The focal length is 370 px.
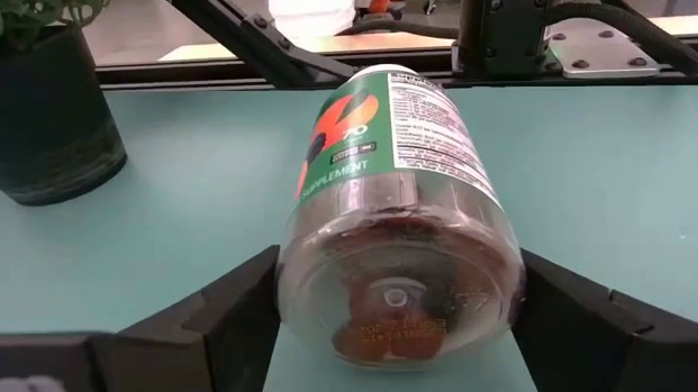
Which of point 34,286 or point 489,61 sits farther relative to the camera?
point 489,61

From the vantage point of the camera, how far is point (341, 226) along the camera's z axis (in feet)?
0.241

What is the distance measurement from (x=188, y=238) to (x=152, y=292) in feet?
0.093

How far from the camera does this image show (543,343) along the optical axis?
0.080 meters

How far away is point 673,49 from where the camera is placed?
0.194 meters

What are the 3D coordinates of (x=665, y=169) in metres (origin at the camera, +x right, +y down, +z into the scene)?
(0.139, -0.012, 0.155)

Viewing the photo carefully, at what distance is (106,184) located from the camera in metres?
0.206

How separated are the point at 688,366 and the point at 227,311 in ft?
0.234

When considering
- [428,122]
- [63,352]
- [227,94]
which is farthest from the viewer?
[227,94]

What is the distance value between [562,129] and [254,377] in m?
0.183

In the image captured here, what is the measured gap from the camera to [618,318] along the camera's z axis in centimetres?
6.1

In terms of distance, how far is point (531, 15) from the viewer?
0.199 meters

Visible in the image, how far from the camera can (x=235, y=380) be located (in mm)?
72

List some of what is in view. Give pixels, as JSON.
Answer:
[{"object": "clear medicine bottle", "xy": [398, 206]}]

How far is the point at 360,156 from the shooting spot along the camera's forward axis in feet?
0.287

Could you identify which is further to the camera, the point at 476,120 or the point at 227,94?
the point at 227,94

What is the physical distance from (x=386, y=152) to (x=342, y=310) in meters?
0.038

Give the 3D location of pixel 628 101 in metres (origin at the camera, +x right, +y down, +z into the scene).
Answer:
(0.154, -0.052, 0.196)
